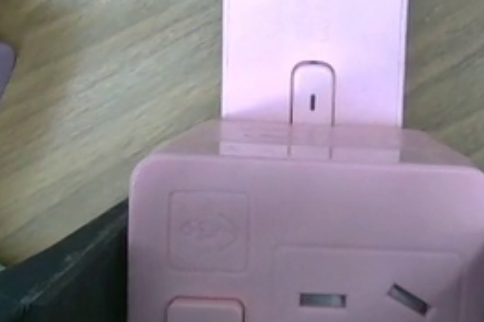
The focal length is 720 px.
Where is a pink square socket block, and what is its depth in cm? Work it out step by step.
Pixel: (311, 258)
Opposite edges: (130, 309), (483, 320)
Apparent size = sqrt((483 - 130)**2 + (320 - 309)**2) = 353 px
True size ~ 5.6 cm
Depth = focal length * true size / apparent size = 720 * 5.6 / 353 = 11.4 cm
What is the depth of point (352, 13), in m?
0.170
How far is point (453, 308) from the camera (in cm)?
11.4
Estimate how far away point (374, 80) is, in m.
0.172
